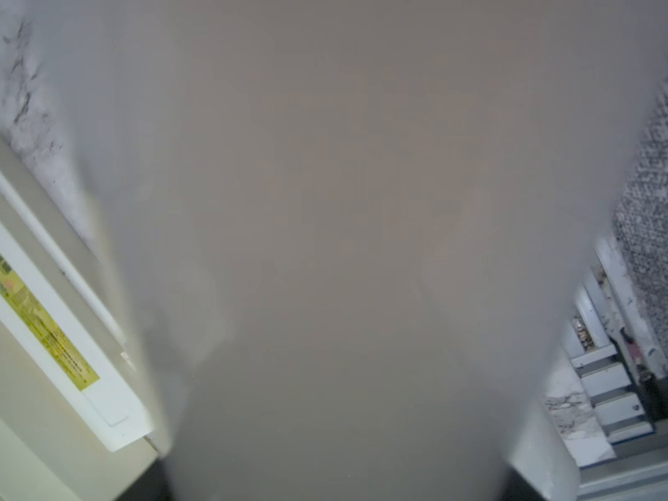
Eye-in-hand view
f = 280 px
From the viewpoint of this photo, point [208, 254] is 19.8 centimeters away.
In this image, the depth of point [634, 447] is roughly 22.4 centimeters.
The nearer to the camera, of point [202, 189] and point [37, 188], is point [202, 189].
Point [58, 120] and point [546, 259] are 38.2 centimeters apart.
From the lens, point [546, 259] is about 19.9 centimeters away.
